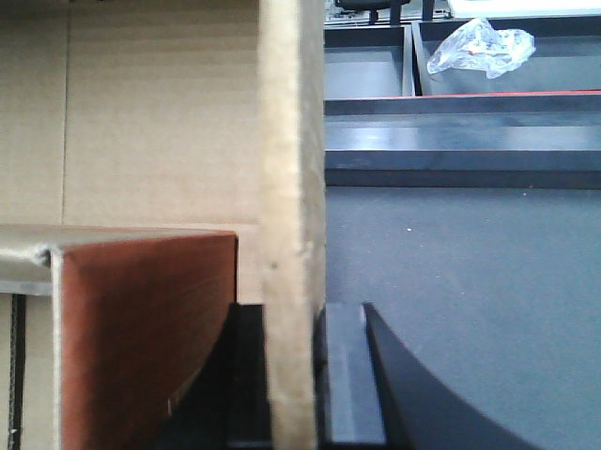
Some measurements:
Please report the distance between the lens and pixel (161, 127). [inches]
The distance from the camera to pixel (161, 127) is 10.9 in.

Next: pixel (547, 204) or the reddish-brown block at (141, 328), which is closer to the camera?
Of pixel (547, 204) and the reddish-brown block at (141, 328), the camera is closer to the reddish-brown block at (141, 328).

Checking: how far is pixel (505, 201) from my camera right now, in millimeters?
Seen from the camera, pixel (505, 201) lies at a depth of 674 mm.

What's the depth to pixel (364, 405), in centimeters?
Measured from the camera, pixel (364, 405) is 7.7 cm away.

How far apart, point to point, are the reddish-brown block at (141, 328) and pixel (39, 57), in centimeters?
In the real scene, the reddish-brown block at (141, 328) and pixel (39, 57) are separated by 23.7 cm, point to point.

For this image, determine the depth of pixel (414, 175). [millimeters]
The camera sees pixel (414, 175) at a depth of 703 mm.

